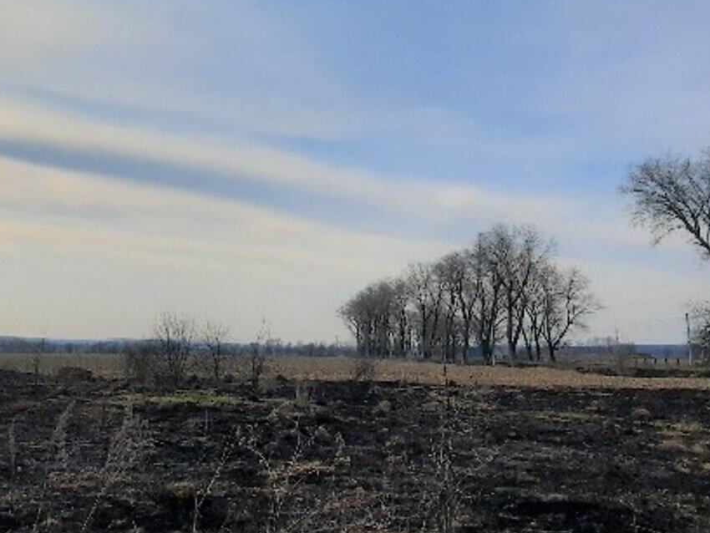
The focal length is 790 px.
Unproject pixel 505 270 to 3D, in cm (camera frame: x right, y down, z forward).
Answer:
(1275, 20, 6954)

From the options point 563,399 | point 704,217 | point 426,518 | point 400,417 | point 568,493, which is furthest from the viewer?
point 704,217

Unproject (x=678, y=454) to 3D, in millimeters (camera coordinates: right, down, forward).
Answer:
(5122, 2960, 13492)

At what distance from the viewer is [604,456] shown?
1296 cm

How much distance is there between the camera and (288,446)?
1316 centimetres

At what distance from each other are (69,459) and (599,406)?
49.0ft

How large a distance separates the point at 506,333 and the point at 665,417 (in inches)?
2033

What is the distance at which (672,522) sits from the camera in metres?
8.87

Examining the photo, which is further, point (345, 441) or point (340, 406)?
point (340, 406)

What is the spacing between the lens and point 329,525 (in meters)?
8.02

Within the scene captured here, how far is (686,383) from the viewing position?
113 ft

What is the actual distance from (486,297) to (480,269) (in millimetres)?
2560

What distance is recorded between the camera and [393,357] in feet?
247

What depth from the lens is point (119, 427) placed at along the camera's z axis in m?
14.7

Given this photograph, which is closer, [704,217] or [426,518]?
[426,518]

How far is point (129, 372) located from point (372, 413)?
1088 centimetres

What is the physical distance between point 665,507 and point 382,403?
10921mm

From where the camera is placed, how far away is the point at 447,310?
7628 centimetres

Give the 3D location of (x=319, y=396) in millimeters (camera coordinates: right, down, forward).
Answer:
(-1020, 3510, 22126)

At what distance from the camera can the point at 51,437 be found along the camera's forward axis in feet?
44.1

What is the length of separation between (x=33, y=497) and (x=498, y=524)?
5.02 meters

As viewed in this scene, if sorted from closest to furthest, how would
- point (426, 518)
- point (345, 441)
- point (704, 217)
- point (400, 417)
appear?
1. point (426, 518)
2. point (345, 441)
3. point (400, 417)
4. point (704, 217)
